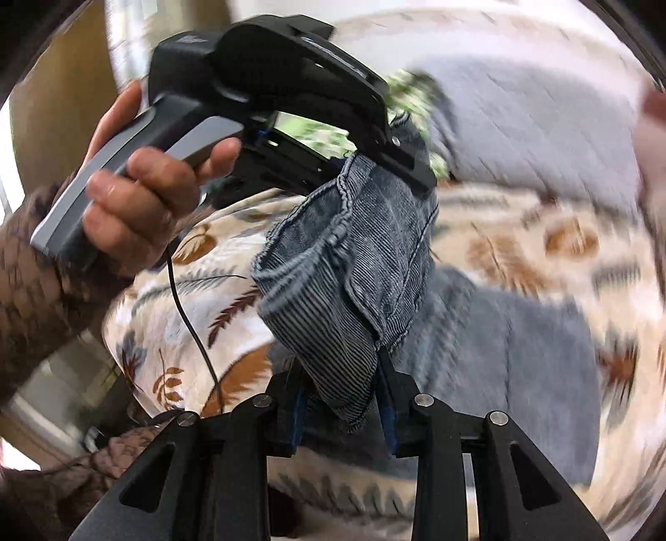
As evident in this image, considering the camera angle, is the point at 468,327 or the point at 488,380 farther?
the point at 468,327

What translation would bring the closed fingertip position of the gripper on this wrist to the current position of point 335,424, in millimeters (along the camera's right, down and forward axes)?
(-3, 81, 67)

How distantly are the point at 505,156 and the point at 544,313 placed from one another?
0.418 metres

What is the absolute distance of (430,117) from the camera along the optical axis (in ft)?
1.615

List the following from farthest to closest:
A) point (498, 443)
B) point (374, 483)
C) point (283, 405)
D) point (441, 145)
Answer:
point (441, 145), point (374, 483), point (283, 405), point (498, 443)

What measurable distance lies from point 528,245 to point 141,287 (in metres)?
0.717

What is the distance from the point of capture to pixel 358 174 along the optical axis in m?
0.127

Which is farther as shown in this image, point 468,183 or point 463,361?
point 468,183

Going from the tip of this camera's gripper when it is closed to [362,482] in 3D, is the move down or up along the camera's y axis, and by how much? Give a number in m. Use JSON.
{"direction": "down", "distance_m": 0.123}

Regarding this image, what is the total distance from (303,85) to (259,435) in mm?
151

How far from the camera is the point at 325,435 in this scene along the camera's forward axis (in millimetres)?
192

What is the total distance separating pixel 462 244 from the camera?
35.4 cm

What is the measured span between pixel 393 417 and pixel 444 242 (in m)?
0.342

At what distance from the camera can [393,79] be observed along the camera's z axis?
529 mm

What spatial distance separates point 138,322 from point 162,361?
4.92 inches

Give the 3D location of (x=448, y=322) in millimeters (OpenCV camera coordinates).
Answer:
(105, 34, 224)

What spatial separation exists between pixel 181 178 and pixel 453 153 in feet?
1.912

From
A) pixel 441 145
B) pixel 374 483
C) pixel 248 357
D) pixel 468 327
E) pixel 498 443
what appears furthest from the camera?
pixel 441 145

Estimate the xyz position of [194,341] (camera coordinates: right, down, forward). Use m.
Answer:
(-0.189, 0.073, 0.295)

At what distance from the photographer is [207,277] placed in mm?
392

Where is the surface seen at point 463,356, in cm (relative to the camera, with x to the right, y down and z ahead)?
(10.8, 6.0, 19.4)

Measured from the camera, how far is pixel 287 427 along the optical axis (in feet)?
0.233

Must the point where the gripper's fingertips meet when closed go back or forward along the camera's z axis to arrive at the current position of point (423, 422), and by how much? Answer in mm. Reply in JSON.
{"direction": "back", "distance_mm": 60}

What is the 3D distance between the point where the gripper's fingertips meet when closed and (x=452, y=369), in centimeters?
11.6

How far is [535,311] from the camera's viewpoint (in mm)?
208

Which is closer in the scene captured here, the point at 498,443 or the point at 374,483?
the point at 498,443

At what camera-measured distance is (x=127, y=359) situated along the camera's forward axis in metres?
0.304
